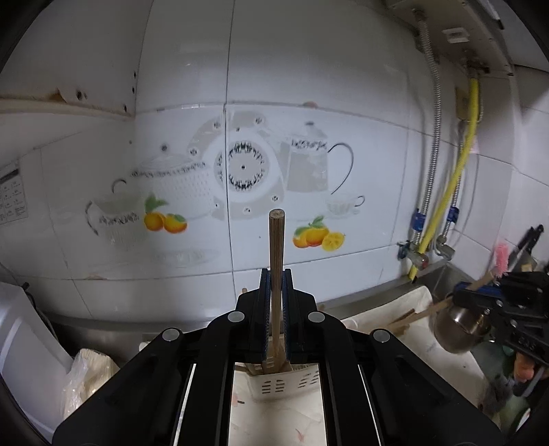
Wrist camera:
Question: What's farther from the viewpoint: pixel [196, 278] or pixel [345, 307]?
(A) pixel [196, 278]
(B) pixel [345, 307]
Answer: (B) pixel [345, 307]

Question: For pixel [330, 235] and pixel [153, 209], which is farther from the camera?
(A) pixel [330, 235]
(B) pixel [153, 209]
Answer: (A) pixel [330, 235]

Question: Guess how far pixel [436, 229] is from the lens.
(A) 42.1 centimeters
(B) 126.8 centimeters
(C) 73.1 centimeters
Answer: (A) 42.1 centimeters

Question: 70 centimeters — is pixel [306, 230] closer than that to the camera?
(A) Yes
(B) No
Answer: (A) Yes

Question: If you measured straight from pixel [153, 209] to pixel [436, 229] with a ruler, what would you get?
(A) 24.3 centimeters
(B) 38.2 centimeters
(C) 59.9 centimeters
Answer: (C) 59.9 centimeters

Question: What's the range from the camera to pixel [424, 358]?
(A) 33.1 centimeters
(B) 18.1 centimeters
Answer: (A) 33.1 centimeters

